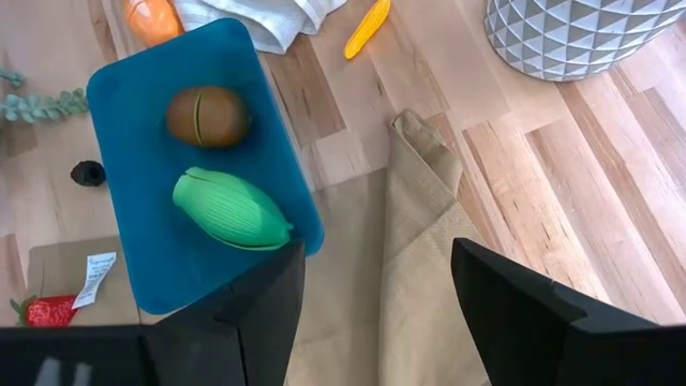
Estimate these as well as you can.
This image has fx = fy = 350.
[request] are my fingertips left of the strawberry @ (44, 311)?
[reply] no
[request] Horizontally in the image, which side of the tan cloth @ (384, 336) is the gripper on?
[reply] left
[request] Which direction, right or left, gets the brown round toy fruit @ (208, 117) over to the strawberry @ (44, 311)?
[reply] left
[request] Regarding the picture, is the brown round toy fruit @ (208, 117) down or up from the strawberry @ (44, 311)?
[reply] up
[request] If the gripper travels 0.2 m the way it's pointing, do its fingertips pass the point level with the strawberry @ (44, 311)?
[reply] yes
